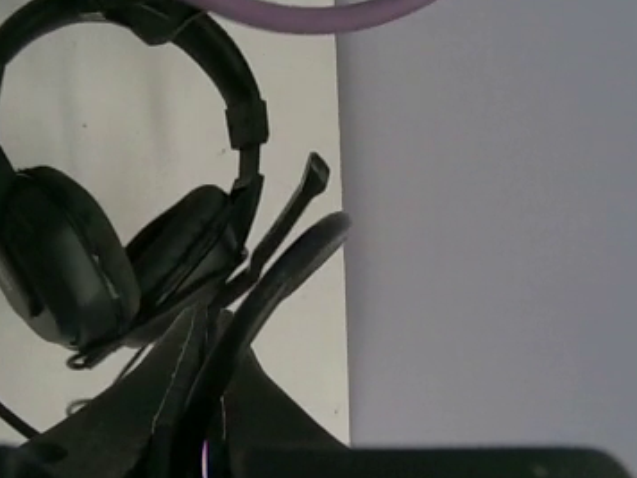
**How far is the headphones at (x=83, y=246) laterally from where the fingertips are?
1. 60 mm to the right
2. 60 mm to the left**
2

**How far in front of the tool tip does the headphones at (x=83, y=246) sit along the gripper's axis, ignoring sideways offset?
1. 745 mm
2. 205 mm
3. 107 mm
4. 390 mm**
3

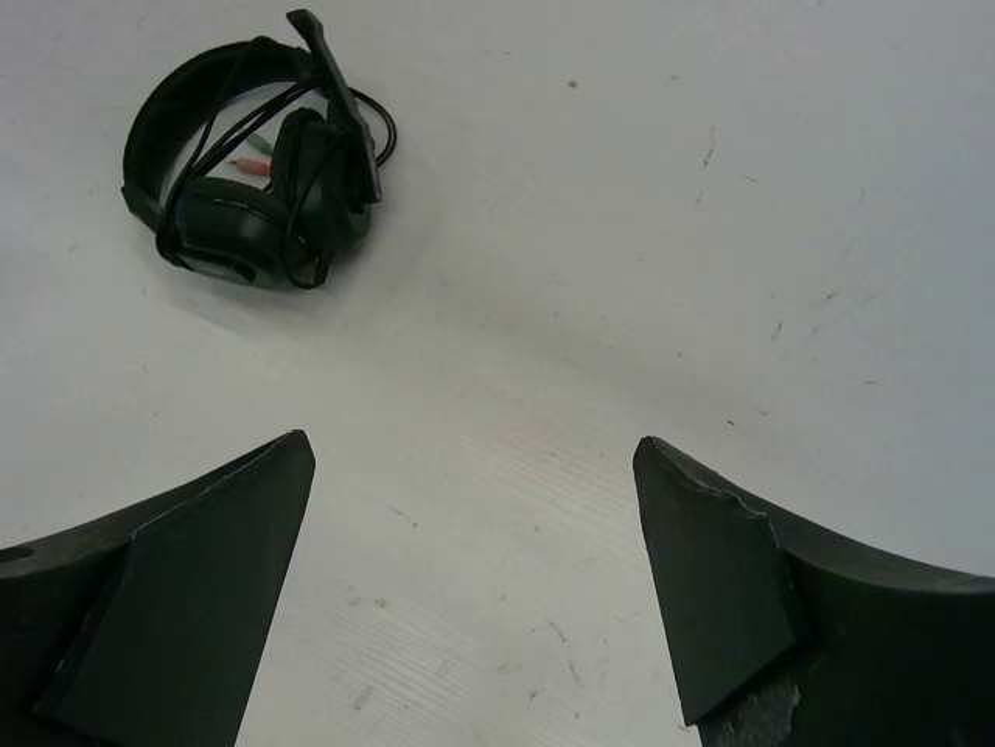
**How far is the headphones at (x=235, y=234) laterally from where the fingertips are?
1. 145 mm to the left
2. 145 mm to the right**
1

**How far in front of the tool tip does the headphones at (x=235, y=234) sit along the gripper's axis, ignoring sideways offset?
1. 135 mm
2. 90 mm
3. 202 mm
4. 60 mm**
3

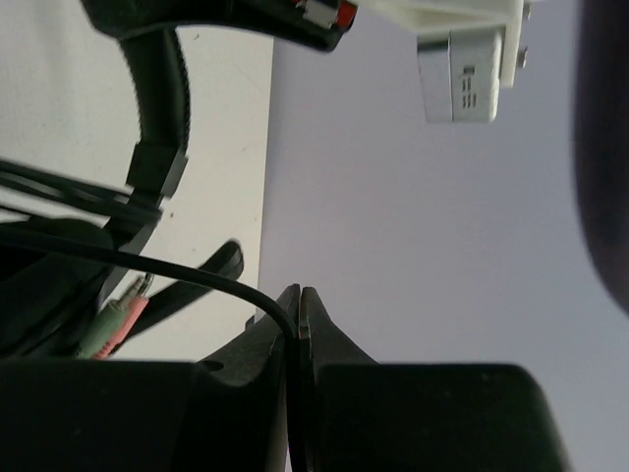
**How far is the headband at (x=162, y=89) laterally from where the fingertips are?
1. 68 mm to the left
2. 68 mm to the right**
1

**How far in front of the tool tip does the headband at (x=162, y=89) sit along the gripper's axis, ignoring sideways offset?
1. 58 mm
2. 93 mm**
2

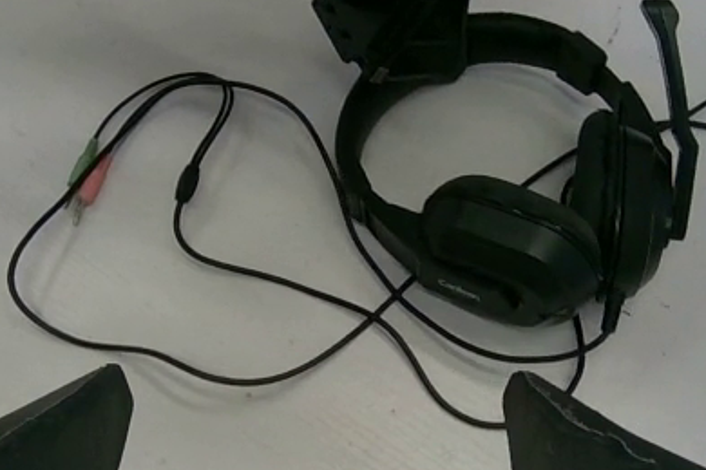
**How far is the headphones at (x=527, y=235) laterally from where the fingertips are?
1. 83 mm to the right
2. 83 mm to the left**
1

**How far in front of the tool tip does the headphones at (x=527, y=235) sit along the gripper's axis, ignoring sideways offset?
1. 292 mm
2. 62 mm
3. 134 mm
4. 634 mm**
3

